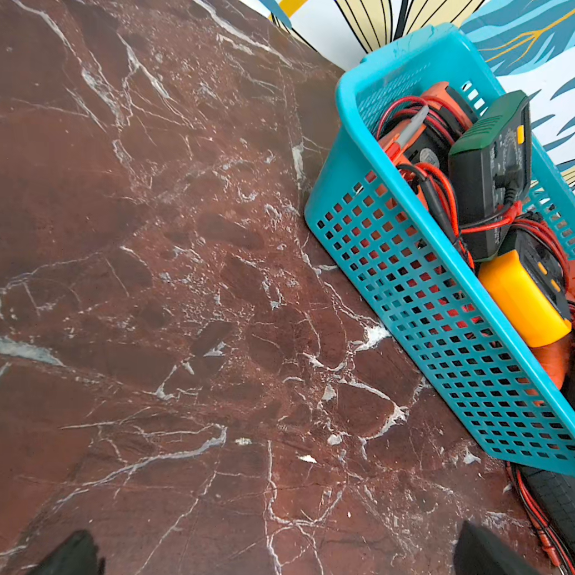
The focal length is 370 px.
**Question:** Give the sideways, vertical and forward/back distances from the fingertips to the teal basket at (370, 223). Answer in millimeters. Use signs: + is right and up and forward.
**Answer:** [66, 31, 210]

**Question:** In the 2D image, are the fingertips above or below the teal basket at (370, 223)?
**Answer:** below

